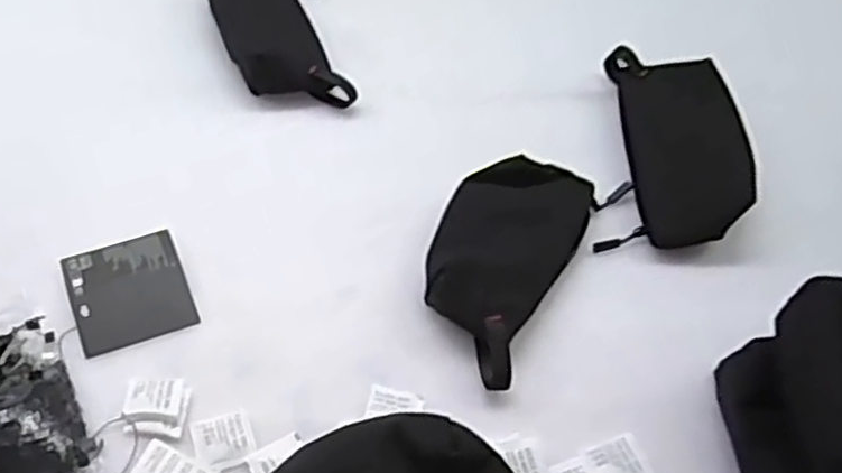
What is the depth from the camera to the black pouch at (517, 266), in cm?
60.6
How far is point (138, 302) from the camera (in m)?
0.601
